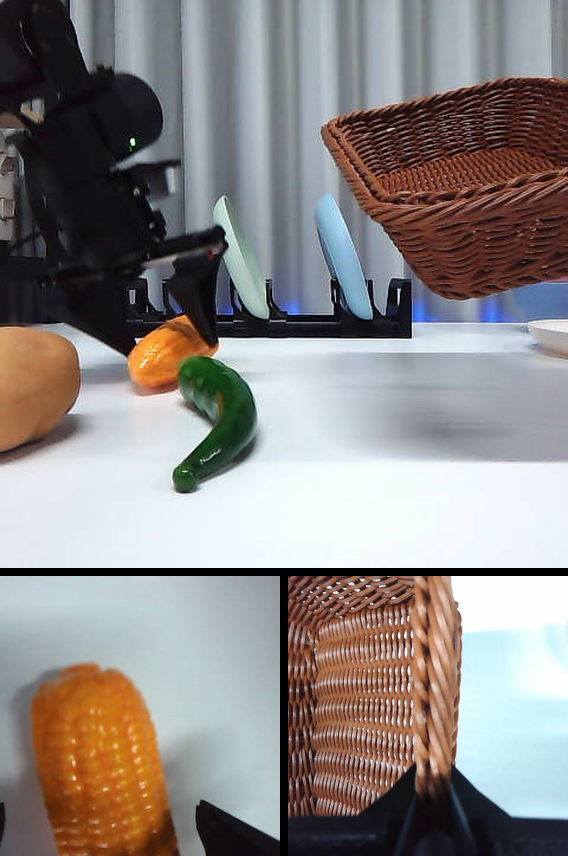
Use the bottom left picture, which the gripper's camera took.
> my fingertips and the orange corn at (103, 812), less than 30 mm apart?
Yes
